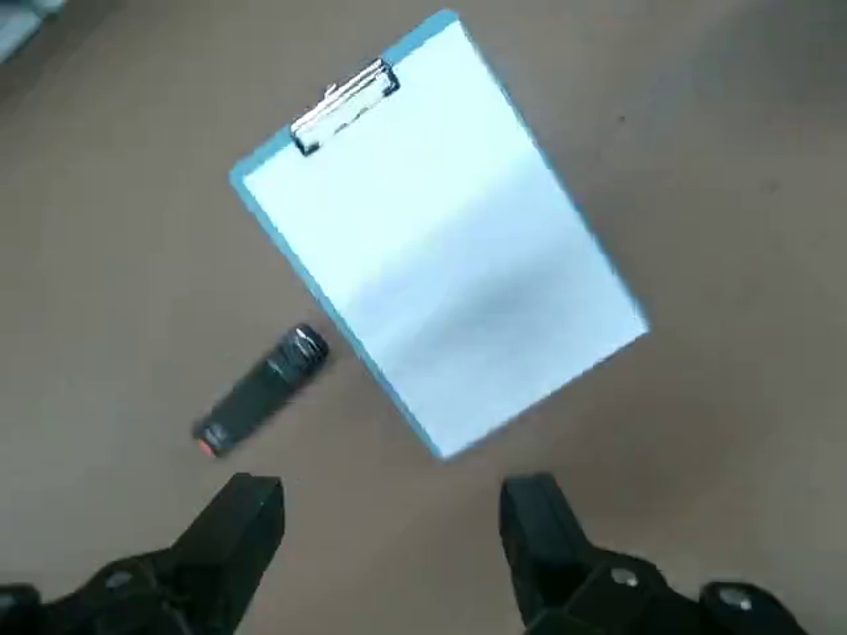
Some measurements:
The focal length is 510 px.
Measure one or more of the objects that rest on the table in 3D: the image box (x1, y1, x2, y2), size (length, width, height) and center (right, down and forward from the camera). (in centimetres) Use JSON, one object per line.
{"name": "black flashlight", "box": [193, 324, 330, 458], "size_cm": [12.0, 3.8, 7.2], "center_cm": [-13.2, 6.2, 41.9]}

